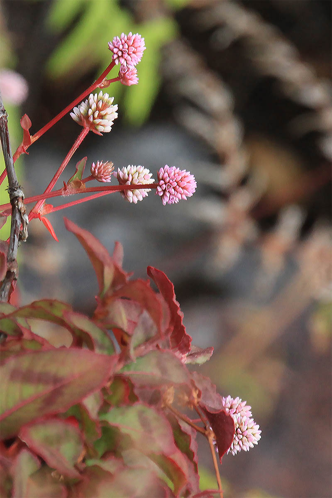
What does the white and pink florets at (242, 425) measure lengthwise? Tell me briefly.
The longest measurement of the white and pink florets at (242, 425) is around 12 millimetres.
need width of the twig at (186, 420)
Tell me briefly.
The width of the twig at (186, 420) is 1 millimetre.
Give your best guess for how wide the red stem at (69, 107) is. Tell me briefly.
Measured across, the red stem at (69, 107) comes to 1 millimetre.
